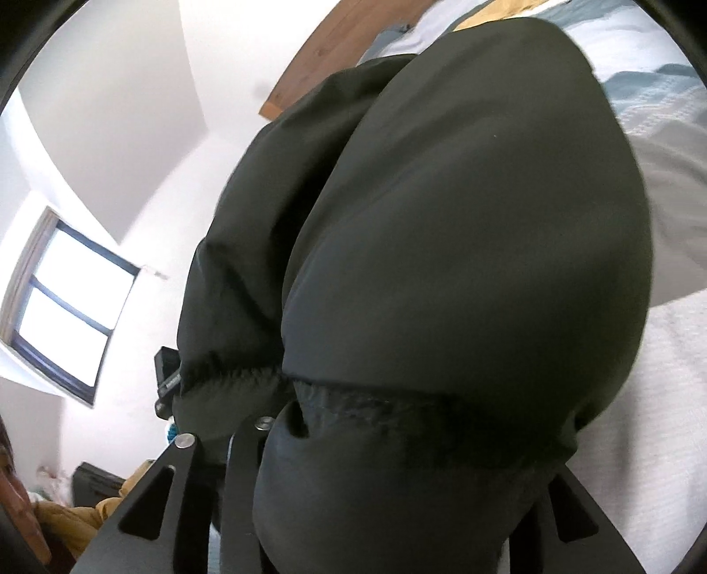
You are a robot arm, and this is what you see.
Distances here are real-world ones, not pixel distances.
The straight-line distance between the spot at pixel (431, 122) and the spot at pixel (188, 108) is two hundred six centimetres.
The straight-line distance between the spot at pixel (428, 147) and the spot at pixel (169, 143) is one hundred ninety-four centimetres.
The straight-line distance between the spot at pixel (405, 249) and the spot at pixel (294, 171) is seven centimetres.
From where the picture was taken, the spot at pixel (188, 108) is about one hundred twenty-two centimetres away.
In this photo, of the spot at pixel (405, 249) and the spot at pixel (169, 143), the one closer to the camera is the spot at pixel (405, 249).
